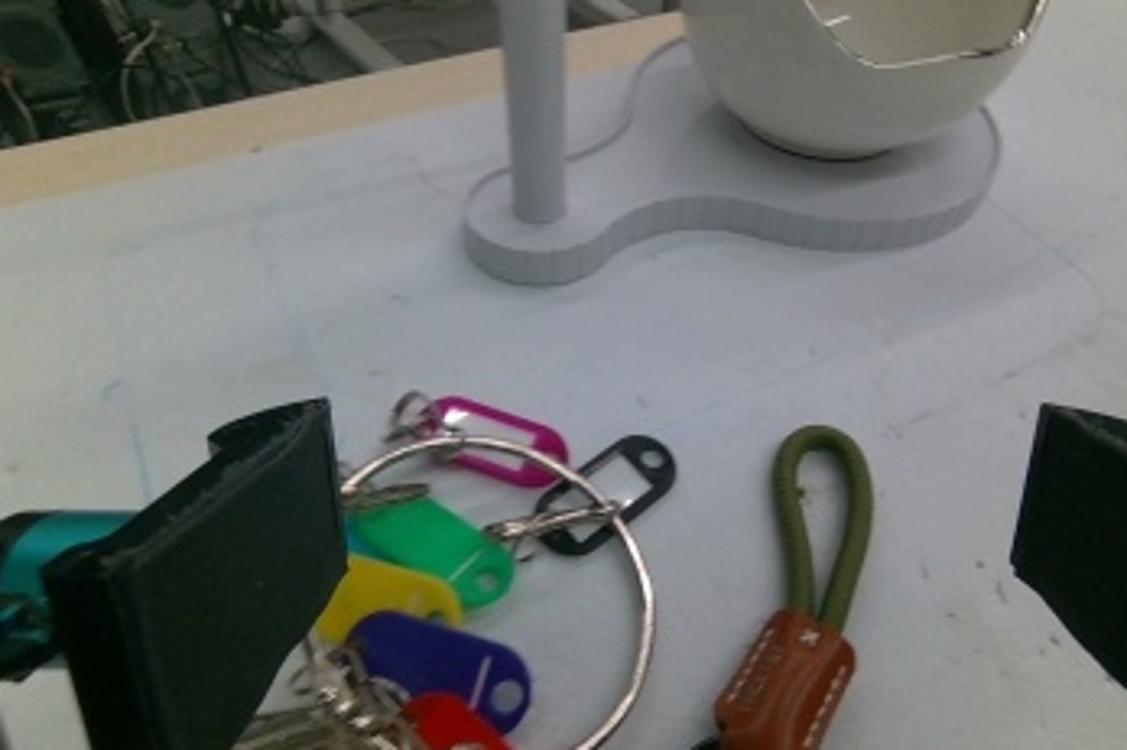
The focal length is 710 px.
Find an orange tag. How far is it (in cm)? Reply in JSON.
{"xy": [777, 702], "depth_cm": 15.9}
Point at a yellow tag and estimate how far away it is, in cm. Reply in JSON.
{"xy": [381, 586], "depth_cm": 17.6}
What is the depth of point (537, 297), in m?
0.26
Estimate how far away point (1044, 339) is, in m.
0.26
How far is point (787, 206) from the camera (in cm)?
27.5
